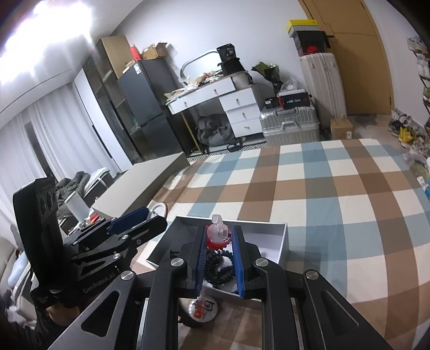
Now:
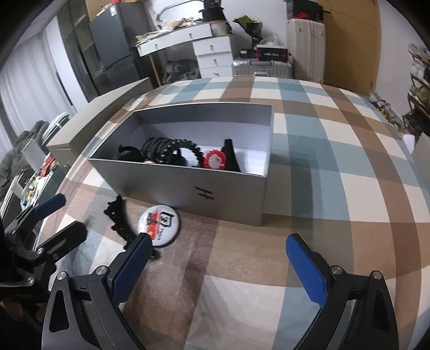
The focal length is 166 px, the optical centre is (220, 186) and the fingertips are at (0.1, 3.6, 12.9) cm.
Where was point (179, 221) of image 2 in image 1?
[218, 307]
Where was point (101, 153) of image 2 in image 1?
[155, 255]
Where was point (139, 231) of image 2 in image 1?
[190, 312]
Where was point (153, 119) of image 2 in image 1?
[195, 224]
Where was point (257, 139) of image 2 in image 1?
[275, 243]
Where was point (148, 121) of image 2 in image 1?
[190, 224]
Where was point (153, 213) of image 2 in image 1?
[199, 301]
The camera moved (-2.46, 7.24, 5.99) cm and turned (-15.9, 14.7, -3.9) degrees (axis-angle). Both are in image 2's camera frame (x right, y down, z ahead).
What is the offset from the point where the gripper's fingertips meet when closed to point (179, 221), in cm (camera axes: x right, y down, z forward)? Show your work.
Match in image 1: (218, 307)
Lens distortion: too large to triangulate
Depth ≈ 14.9 cm
Right of the camera ≈ -3.8 cm
Down from the camera ≈ 3.3 cm
Offset = (right, down, depth) − fingertips = (-3.8, 3.3, 14.9) − (0.1, 3.6, 12.9) = (-3.9, -0.3, 2.0) cm
Between the fingers? no
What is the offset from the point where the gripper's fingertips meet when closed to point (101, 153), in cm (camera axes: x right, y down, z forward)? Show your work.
Match in image 1: (155, 255)
Lens distortion: too large to triangulate
Depth ≈ 15.4 cm
Right of the camera ≈ -13.8 cm
Down from the camera ≈ -3.8 cm
Offset = (right, down, depth) − fingertips = (-13.8, -3.8, 15.4) − (0.1, 3.6, 12.9) = (-13.9, -7.4, 2.5) cm
Between the fingers? no
